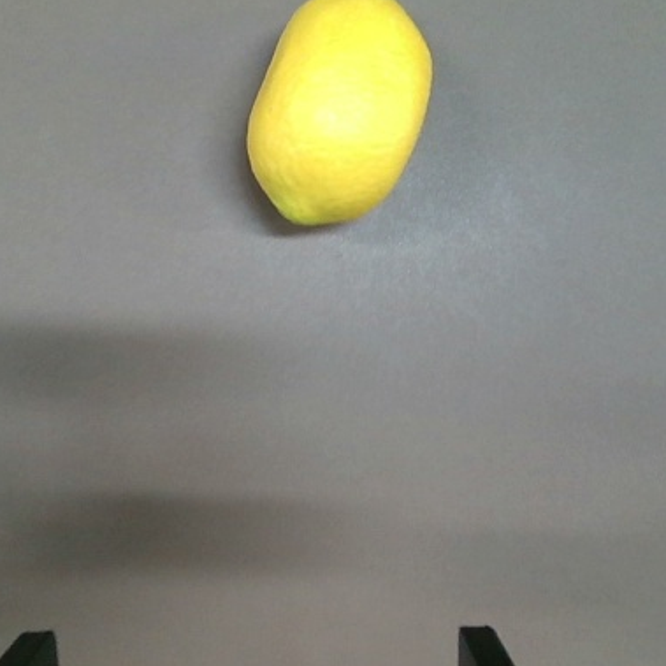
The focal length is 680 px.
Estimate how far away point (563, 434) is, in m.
0.296
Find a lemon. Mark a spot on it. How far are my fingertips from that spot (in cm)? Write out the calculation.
Where the fingertips would meet: at (260, 637), depth ≈ 16.4 cm
Lemon: at (341, 104), depth ≈ 21.0 cm
Ahead = object depth - fingertip depth = 21.0 - 16.4 = 4.6 cm
Right of the fingertips ≈ 2.2 cm
Down from the fingertips ≈ -14.8 cm
Distance = √(ahead² + right² + down²) = √(4.6² + 2.2² + (-14.8)²) = 15.7 cm
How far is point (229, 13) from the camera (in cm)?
25.9
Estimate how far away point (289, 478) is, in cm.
28.9
